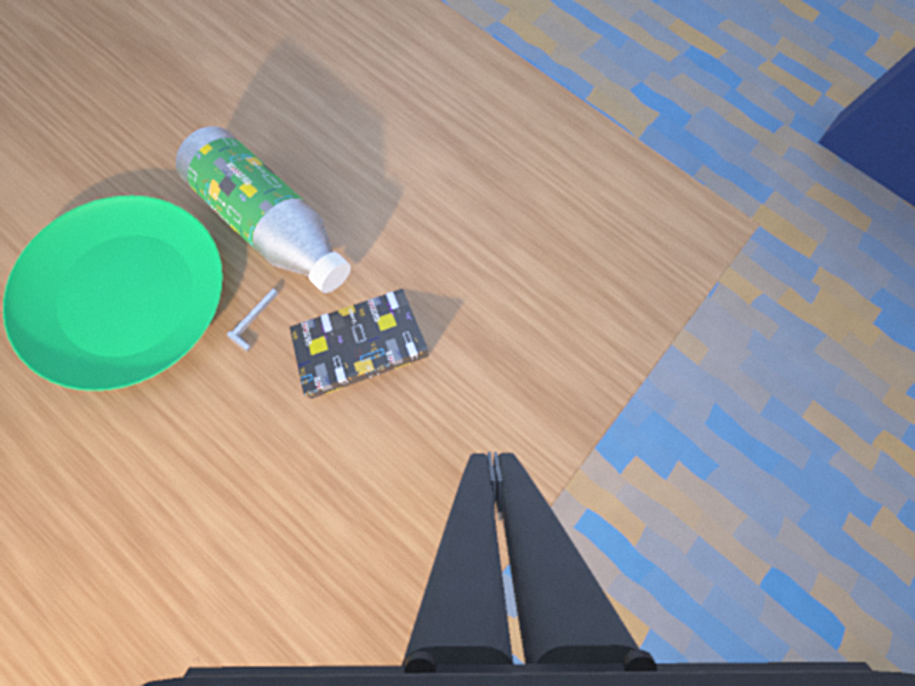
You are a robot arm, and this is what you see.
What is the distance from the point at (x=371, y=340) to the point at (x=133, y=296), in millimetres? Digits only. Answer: 199
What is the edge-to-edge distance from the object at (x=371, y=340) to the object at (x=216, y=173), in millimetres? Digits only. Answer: 18
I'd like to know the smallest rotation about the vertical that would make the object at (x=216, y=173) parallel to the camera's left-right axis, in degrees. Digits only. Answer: 43
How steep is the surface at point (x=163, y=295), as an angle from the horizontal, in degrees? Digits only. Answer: 0
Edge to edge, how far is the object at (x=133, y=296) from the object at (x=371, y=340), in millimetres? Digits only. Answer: 55
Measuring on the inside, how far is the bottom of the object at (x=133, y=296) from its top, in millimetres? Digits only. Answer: 14
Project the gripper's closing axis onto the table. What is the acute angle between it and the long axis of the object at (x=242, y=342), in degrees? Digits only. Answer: 52
